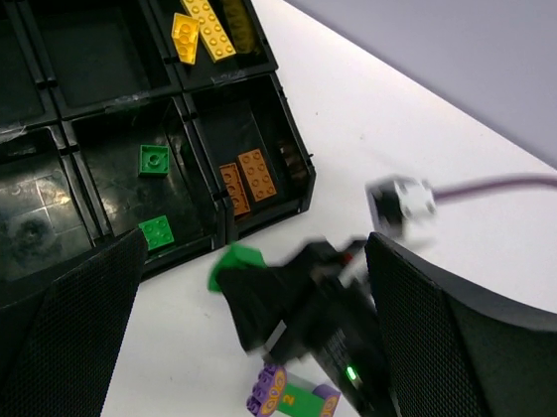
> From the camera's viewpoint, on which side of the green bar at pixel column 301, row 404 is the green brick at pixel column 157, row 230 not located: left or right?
right
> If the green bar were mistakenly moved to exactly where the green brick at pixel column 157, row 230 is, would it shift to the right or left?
left
